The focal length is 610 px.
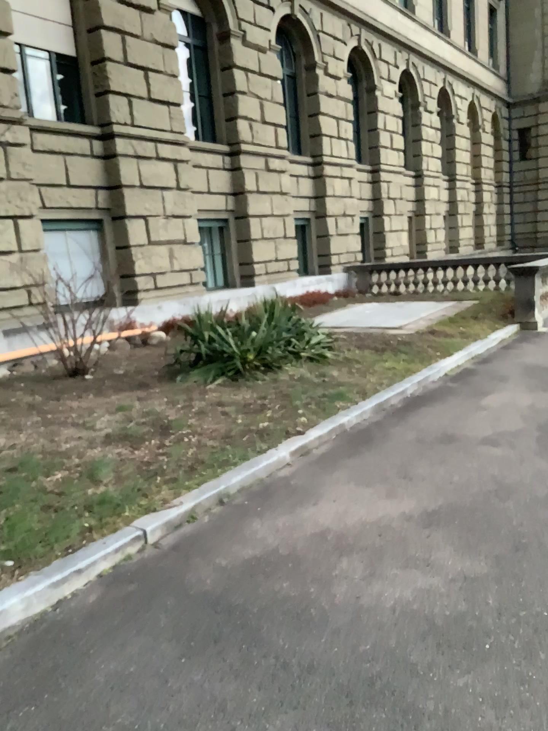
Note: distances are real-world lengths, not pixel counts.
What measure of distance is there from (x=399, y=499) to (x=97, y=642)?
1949 millimetres

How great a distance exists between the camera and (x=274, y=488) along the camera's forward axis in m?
4.02

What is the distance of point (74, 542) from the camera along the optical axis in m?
3.21

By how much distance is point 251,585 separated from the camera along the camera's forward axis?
2.88 meters

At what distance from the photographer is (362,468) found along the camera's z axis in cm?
430

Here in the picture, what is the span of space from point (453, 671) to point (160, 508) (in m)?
1.91

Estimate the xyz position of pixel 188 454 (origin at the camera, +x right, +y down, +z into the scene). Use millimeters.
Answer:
(-612, 700, 4426)

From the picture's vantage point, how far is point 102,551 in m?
3.15

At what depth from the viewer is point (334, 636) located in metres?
2.47

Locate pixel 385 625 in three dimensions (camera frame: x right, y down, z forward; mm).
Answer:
(466, 1109, 2527)

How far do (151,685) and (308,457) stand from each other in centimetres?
249

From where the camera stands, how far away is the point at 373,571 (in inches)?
116

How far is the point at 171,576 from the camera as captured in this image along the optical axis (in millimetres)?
2994

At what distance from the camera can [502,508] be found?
3508 mm

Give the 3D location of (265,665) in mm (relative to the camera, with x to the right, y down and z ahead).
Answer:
(-28, 1173, 2326)

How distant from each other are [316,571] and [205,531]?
756 millimetres

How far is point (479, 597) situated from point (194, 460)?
223 centimetres
